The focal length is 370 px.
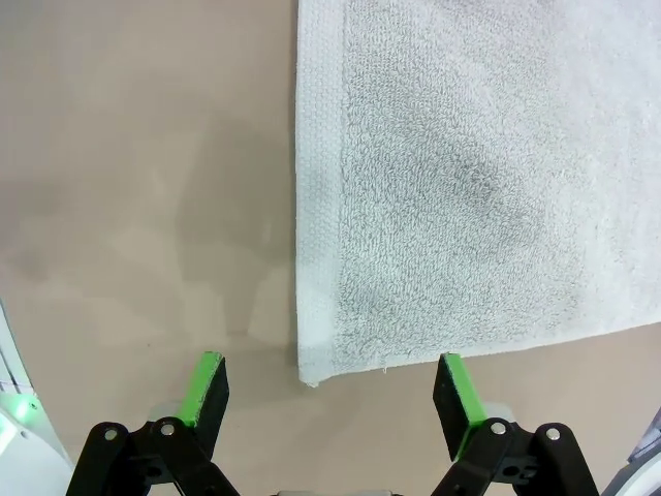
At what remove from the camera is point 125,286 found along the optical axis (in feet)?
0.467

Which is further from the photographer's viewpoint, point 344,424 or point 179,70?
point 344,424

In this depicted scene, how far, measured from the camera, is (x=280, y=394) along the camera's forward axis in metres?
0.175

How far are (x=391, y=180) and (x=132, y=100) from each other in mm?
106

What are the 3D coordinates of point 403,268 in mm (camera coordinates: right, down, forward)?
(31, 5, 160)

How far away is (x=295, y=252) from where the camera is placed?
0.493 ft

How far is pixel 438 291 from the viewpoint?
0.167m

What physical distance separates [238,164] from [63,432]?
0.189 meters

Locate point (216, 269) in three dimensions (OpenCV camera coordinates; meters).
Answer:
(-0.047, 0.005, 0.147)

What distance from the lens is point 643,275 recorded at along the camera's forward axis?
0.648ft

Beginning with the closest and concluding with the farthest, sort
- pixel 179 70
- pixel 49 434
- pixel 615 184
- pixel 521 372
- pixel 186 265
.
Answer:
pixel 179 70, pixel 186 265, pixel 615 184, pixel 521 372, pixel 49 434

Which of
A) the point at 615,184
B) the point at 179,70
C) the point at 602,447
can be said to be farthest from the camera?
the point at 602,447

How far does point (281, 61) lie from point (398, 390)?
16.4 cm

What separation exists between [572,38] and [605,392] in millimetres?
269

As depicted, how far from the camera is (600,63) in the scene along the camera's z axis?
14.0 centimetres

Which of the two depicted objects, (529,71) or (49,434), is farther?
(49,434)

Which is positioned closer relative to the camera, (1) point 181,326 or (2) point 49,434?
(1) point 181,326

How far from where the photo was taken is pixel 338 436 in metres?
0.192

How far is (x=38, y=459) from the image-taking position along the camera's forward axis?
11.29 inches

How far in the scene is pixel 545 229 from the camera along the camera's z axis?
0.546ft

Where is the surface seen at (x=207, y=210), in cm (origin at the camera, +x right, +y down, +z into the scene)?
(-4.8, -1.8, 13.8)

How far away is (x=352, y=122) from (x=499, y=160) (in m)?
0.068

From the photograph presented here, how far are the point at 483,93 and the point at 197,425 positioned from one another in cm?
16.0
